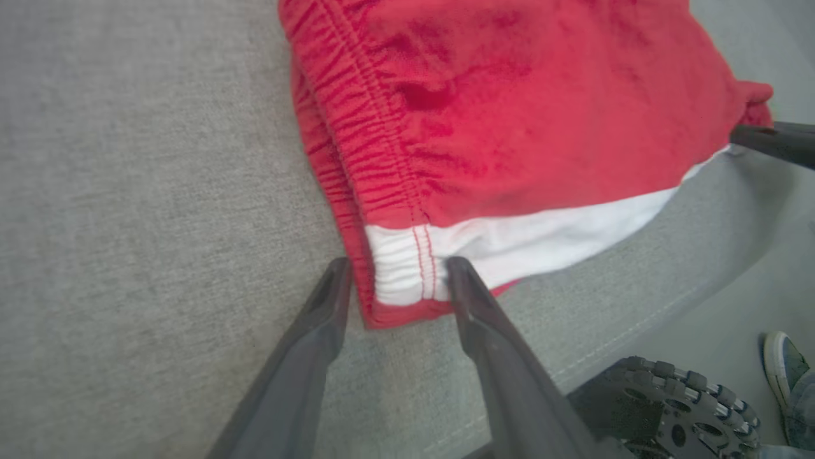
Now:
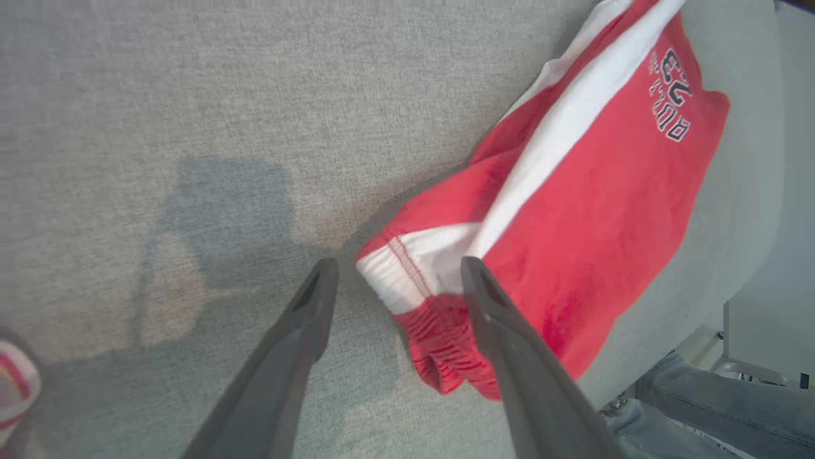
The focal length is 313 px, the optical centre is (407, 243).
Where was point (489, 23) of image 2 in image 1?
out of view
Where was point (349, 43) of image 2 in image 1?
out of view
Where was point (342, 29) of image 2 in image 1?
out of view
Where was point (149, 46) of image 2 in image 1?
out of view
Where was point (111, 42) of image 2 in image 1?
out of view
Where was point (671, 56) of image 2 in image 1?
out of view
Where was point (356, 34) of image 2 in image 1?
out of view
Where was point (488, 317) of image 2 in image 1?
on the gripper
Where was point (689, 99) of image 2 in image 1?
out of view
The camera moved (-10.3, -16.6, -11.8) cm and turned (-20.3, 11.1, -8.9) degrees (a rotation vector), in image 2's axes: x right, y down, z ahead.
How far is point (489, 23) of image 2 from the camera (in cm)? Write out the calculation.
Match in image 1: out of view, so can't triangulate
Depth by eye ~ 17.3 cm
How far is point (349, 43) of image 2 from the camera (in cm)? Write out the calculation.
Match in image 1: out of view, so can't triangulate
Depth by eye ~ 13.3 cm
